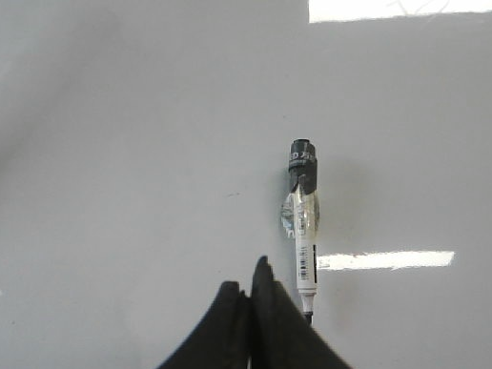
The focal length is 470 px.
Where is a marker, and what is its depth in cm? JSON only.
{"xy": [302, 199], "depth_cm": 34.1}
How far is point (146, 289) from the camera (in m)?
0.360
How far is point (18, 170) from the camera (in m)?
0.382
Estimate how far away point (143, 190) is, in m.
0.375
